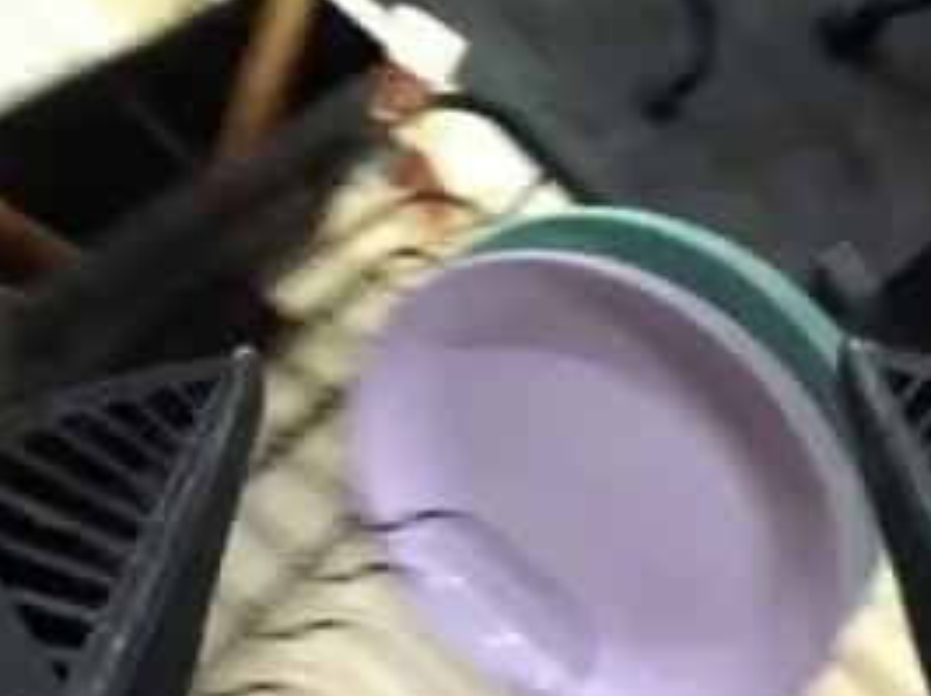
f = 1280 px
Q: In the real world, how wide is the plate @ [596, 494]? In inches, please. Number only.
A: 6.9
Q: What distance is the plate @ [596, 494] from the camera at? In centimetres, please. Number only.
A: 42.4
